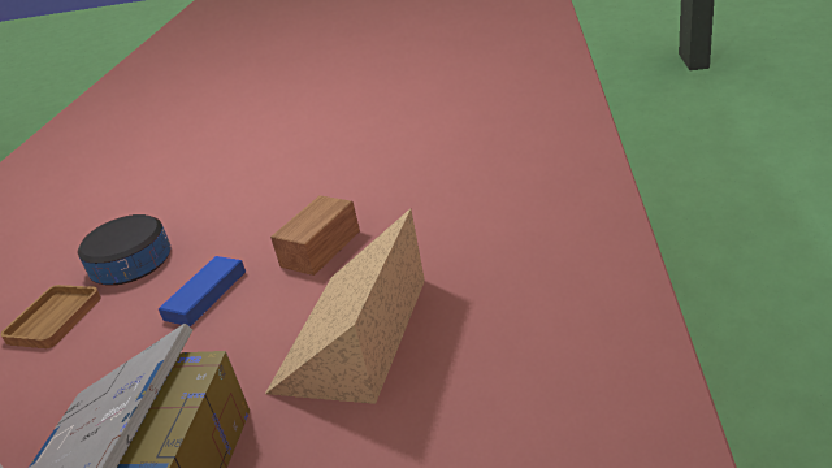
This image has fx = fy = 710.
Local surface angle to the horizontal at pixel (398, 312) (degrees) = 90
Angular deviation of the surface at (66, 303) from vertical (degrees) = 89
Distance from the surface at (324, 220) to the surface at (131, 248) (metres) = 0.193
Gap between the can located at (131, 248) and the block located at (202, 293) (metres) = 0.065
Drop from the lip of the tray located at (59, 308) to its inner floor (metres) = 0.008
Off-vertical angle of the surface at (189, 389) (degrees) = 90
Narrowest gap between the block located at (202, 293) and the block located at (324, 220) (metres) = 0.034
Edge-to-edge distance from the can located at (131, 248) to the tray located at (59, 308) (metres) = 0.012
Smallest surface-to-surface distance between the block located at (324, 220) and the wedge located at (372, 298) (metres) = 0.017
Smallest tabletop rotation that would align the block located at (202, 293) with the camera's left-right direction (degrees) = 65
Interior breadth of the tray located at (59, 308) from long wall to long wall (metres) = 0.053
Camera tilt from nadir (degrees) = 57
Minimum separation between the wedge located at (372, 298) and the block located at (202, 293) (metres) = 0.091
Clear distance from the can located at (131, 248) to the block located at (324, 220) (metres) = 0.131
